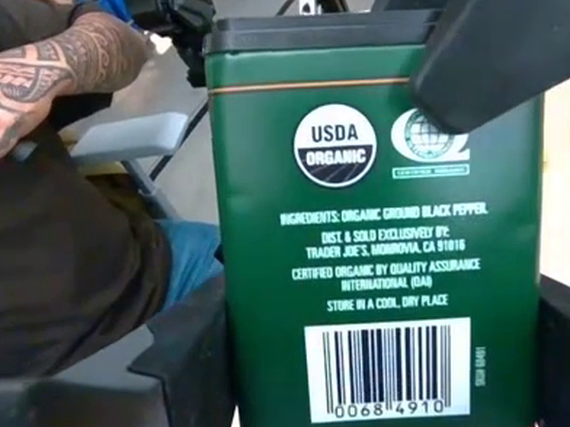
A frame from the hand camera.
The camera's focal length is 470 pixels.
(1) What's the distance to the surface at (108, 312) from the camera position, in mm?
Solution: 635
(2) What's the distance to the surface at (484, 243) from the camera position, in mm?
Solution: 76
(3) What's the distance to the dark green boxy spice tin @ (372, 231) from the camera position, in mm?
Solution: 77
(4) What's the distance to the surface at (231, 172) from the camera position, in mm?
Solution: 77
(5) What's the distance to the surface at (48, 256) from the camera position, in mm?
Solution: 584
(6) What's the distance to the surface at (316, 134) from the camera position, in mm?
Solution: 75
